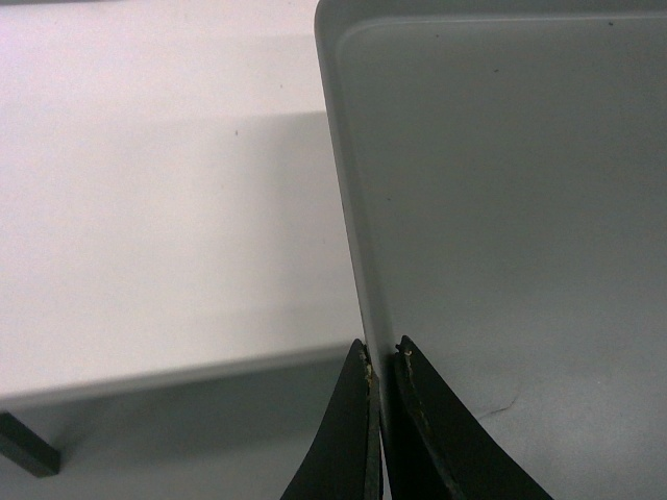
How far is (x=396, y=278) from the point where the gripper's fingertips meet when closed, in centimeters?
2.4

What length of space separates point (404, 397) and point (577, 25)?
0.191 m

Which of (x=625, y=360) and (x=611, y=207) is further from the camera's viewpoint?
(x=611, y=207)

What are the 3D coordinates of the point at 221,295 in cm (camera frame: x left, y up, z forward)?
(5.5, -1.8, 19.7)

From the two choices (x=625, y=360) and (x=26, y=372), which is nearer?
(x=625, y=360)

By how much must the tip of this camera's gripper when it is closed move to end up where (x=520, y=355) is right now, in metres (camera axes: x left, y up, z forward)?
(-0.038, -0.003, 0.007)

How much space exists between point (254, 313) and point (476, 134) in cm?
12.1

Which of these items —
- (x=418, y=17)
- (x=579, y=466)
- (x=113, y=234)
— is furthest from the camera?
(x=113, y=234)

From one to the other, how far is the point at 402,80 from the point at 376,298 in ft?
0.308

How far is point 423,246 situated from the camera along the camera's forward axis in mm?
122

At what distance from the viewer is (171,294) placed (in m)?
0.197

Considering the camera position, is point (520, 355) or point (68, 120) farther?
point (68, 120)

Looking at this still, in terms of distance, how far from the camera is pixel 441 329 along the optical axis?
0.357 ft

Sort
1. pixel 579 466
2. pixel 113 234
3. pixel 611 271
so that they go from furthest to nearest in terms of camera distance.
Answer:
pixel 113 234 > pixel 611 271 > pixel 579 466

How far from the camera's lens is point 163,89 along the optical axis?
0.267 metres

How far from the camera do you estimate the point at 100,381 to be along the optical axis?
0.588ft

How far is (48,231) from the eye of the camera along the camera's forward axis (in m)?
0.214

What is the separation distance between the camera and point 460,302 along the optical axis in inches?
4.45

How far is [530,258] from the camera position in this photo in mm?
121

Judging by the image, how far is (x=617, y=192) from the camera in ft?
0.444

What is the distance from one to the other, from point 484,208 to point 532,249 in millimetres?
19

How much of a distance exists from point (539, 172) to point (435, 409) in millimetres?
97

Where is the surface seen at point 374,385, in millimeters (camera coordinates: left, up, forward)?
(-7, -25, 80)

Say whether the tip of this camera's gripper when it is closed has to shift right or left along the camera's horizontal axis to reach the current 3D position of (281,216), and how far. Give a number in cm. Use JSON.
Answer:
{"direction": "left", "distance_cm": 3.9}

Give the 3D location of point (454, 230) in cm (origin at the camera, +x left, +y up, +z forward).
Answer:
(-3.5, 0.8, 12.5)

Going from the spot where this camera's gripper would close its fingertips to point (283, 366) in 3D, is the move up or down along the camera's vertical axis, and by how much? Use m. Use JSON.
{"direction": "down", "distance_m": 0.027}
